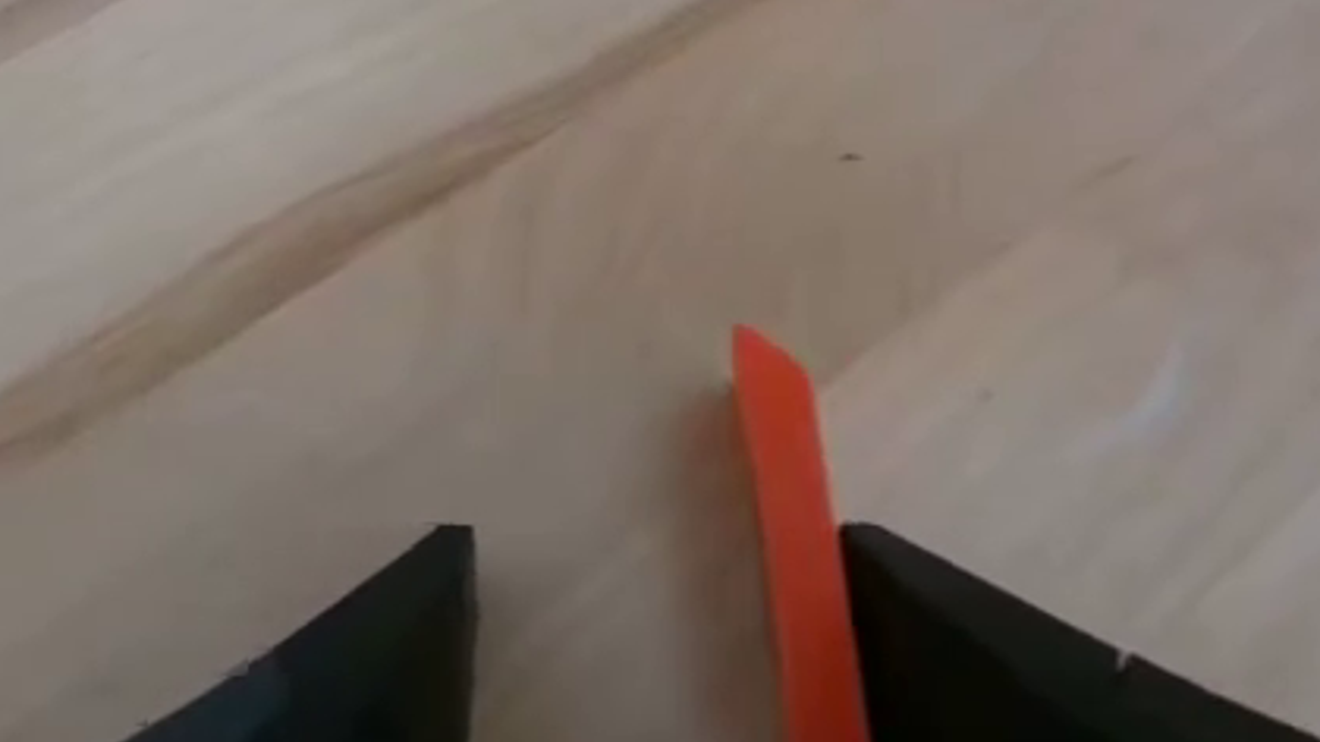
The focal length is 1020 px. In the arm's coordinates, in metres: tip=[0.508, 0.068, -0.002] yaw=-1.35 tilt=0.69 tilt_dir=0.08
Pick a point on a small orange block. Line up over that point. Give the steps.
Small orange block: at (793, 570)
Where the gripper would land: (646, 570)
Error right in the picture ~ 0.012 m
Error up in the picture ~ -0.002 m
Picture right, in the arm's axes = (cos(yaw), sin(yaw)) = (cos(-1.35), sin(-1.35)) = (0.219, -0.976)
Picture up, in the arm's axes = (-sin(yaw), cos(yaw)) = (0.976, 0.219)
Move = error right * picture right + error up * picture up = 0.012 * (0.219, -0.976) + (-0.002) * (0.976, 0.219) = (0.001, -0.012) m
New position = tip + move = (0.508, 0.068) + (0.001, -0.012) = (0.509, 0.056) m
Length of the move = sqrt(0.001**2 + (-0.012)**2) = 0.012 m
Lined up before the move (within 0.02 m)? 0.012 < 0.02, so yes
